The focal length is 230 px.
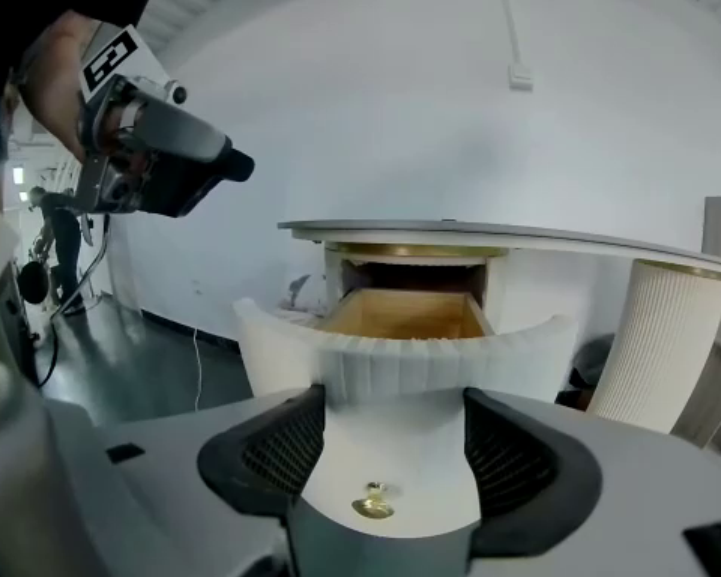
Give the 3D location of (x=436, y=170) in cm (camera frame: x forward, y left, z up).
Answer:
(67.8, -25.1, 39.8)

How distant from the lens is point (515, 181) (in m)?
0.595

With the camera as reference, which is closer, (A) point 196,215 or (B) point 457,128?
(B) point 457,128

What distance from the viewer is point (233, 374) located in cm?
105.9

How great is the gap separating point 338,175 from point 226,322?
3.369 ft

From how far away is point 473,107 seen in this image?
1.877 feet

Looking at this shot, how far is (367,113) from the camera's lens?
0.699 m

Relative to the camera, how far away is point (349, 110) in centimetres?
71.7

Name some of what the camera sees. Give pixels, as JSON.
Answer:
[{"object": "small gold knob", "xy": [373, 501]}]

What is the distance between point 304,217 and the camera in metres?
0.891

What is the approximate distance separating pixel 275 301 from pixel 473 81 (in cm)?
120.5

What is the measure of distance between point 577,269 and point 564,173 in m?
0.346

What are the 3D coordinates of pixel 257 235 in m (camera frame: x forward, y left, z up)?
(0.996, 0.478, 0.241)

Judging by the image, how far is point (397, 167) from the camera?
71.9cm

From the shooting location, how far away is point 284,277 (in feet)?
3.273

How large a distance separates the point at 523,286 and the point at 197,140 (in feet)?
2.957

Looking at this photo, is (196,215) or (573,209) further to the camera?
(196,215)
